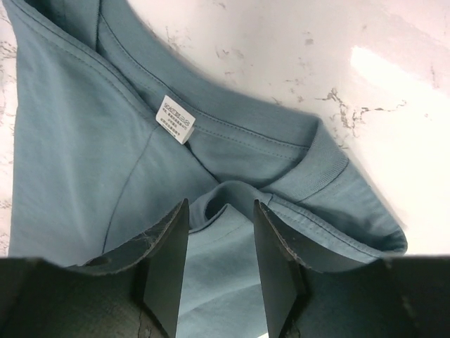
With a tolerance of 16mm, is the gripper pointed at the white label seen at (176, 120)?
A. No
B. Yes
A. No

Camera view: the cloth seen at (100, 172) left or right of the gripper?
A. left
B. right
A. left

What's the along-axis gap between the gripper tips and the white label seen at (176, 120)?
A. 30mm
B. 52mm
B. 52mm

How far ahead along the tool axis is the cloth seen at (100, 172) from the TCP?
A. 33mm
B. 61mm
B. 61mm

